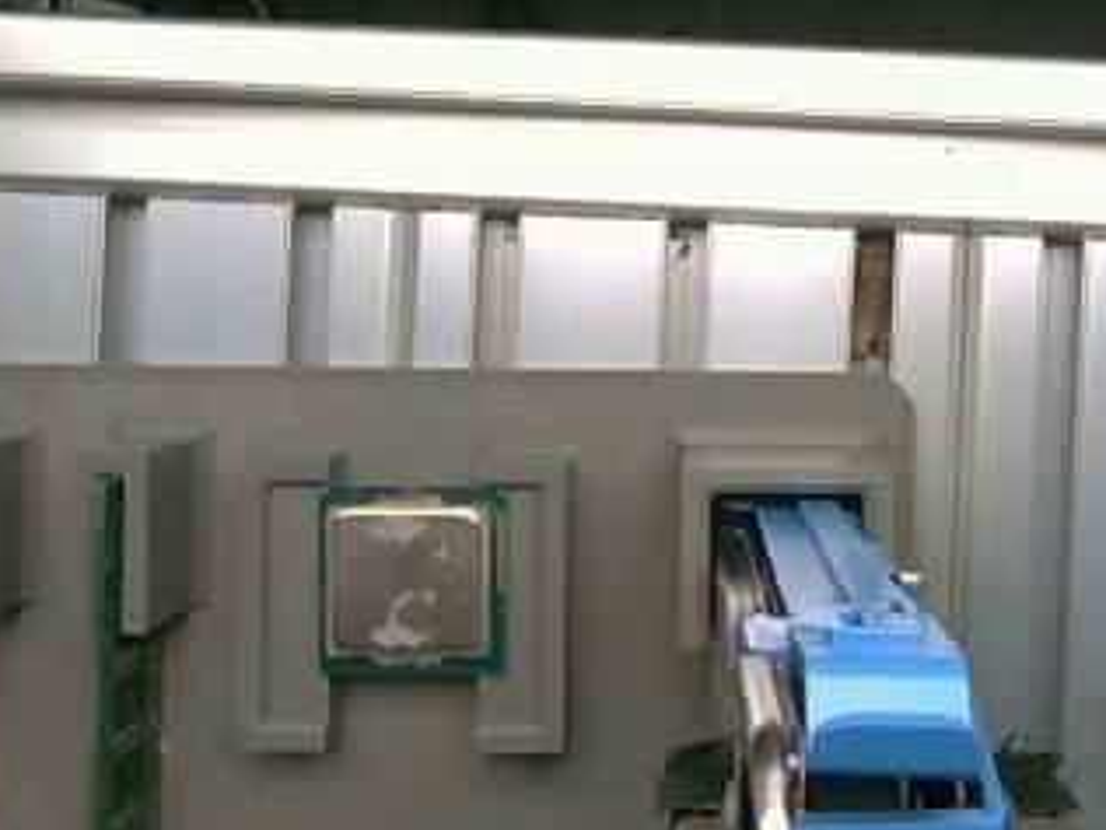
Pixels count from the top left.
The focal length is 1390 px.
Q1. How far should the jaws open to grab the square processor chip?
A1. 1.4 inches.

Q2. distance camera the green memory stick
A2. 10.5 inches.

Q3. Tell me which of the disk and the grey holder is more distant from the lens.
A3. The grey holder.

